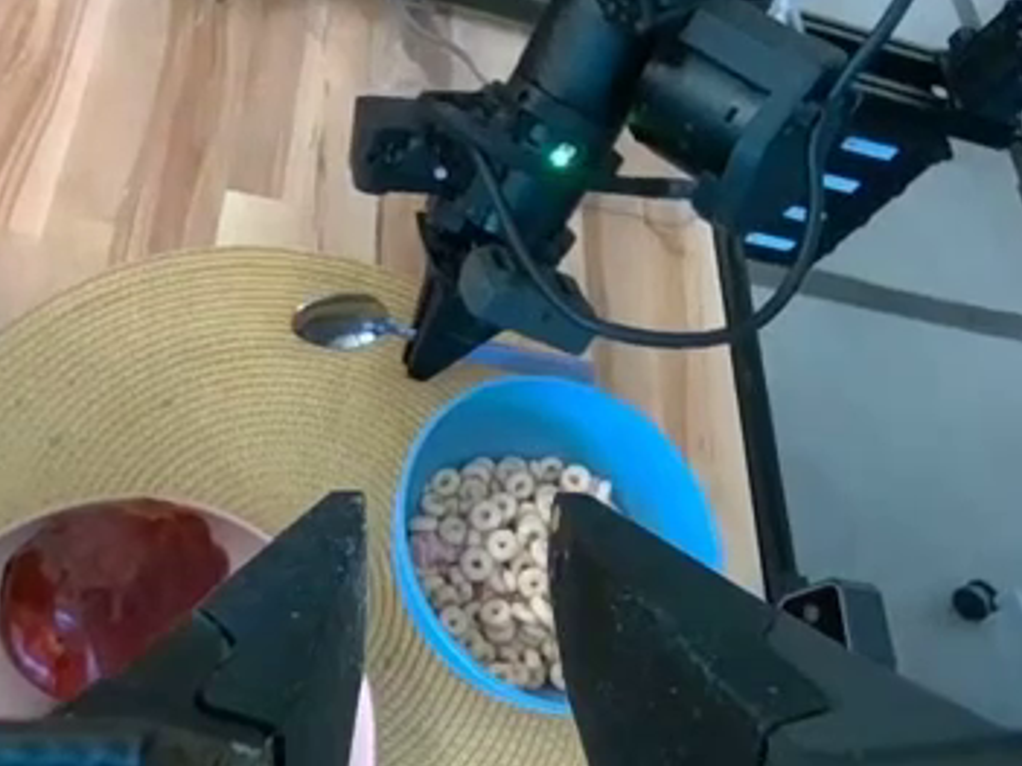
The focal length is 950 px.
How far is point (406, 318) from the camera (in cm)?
52.4
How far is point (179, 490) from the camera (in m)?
0.45
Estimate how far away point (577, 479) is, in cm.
46.3
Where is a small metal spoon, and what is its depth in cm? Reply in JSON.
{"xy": [342, 321], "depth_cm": 49.9}
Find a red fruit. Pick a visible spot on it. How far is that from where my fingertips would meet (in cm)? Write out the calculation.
Where the fingertips would meet: pixel (472, 537), depth ≈ 11.0 cm
Red fruit: pixel (123, 566), depth ≈ 34.6 cm
Ahead = object depth - fingertip depth = 34.6 - 11.0 = 23.6 cm
Right of the fingertips ≈ -10.6 cm
Down from the fingertips ≈ 5.2 cm
Total distance = sqrt(ahead^2 + right^2 + down^2) = sqrt(23.6^2 + (-10.6)^2 + 5.2^2) = 26.4 cm
